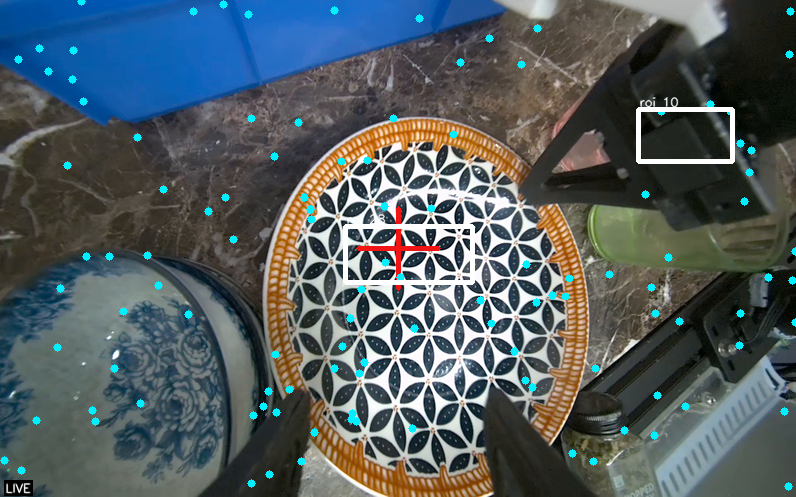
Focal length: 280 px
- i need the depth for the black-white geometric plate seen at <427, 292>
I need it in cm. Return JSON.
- {"estimate_cm": 19.7}
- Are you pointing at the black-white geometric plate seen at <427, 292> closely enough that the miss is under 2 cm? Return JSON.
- {"estimate": false}
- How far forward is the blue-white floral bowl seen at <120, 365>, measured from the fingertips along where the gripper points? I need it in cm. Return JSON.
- {"estimate_cm": 4.1}
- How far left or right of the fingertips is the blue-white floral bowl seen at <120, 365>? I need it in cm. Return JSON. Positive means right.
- {"right_cm": -13.7}
